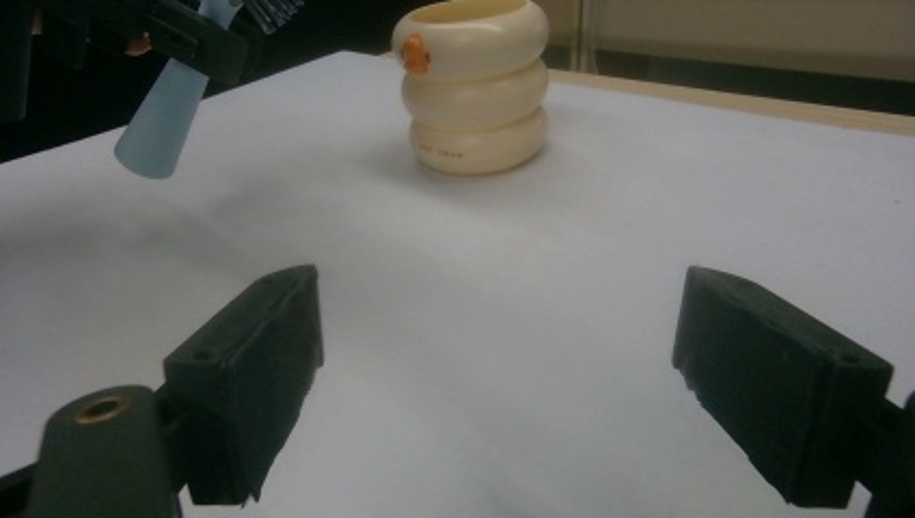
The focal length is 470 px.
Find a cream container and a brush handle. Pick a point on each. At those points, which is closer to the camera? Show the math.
Cream container: at (475, 91), depth ≈ 29.4 cm
Brush handle: at (162, 124), depth ≈ 24.9 cm
Compare the depths: 24.9 < 29.4
Closer to the camera: brush handle
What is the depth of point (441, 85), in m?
0.296
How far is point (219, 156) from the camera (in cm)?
40.7
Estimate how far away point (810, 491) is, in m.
0.066
